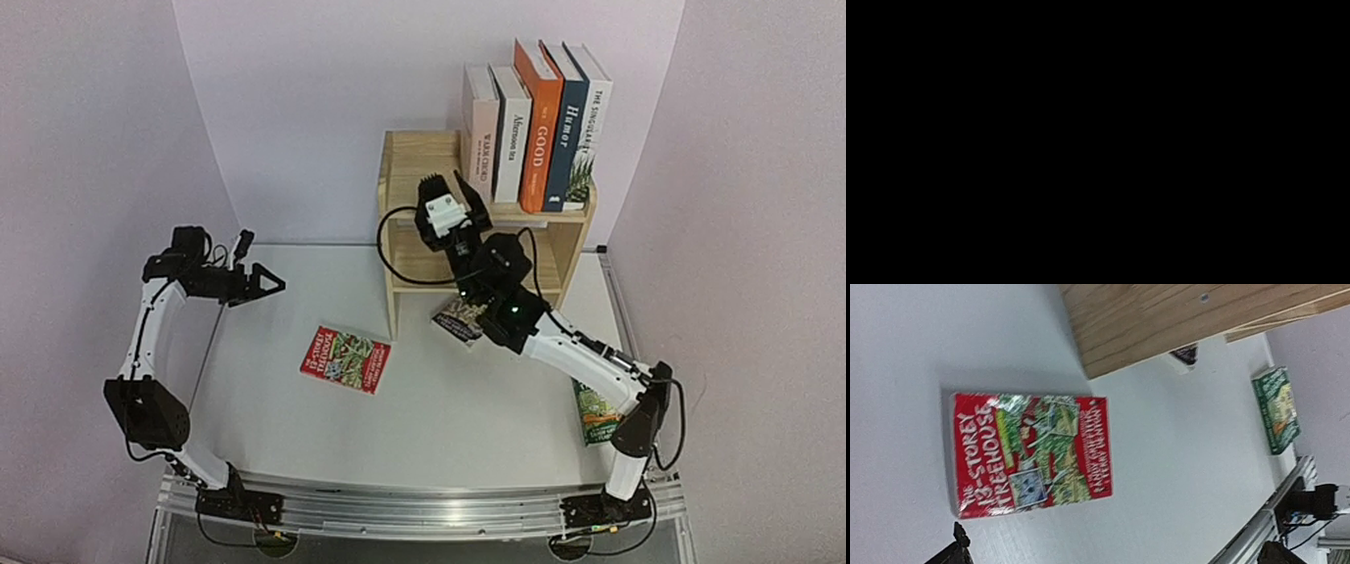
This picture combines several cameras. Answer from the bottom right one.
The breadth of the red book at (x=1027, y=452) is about 127 mm.
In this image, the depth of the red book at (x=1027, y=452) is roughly 357 mm.
